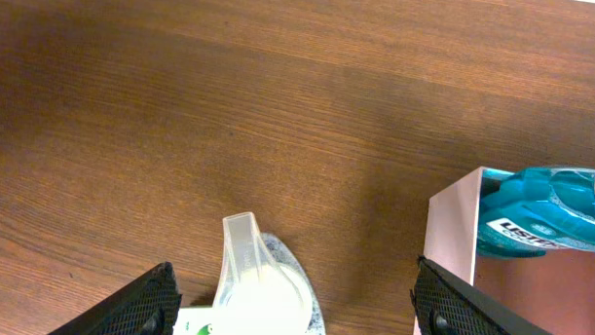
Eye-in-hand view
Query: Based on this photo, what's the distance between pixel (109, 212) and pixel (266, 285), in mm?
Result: 246 mm.
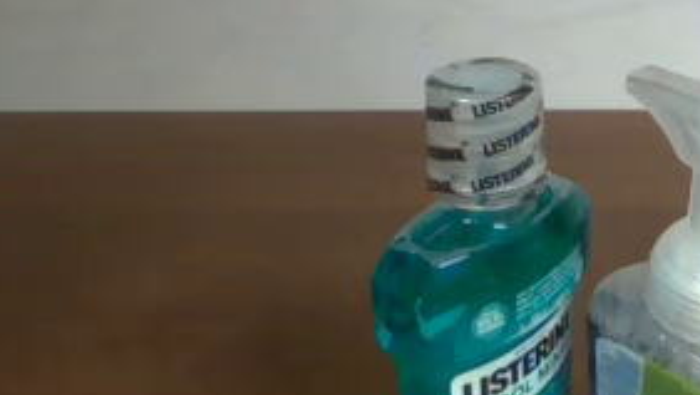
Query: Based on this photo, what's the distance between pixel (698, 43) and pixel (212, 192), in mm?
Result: 359 mm.
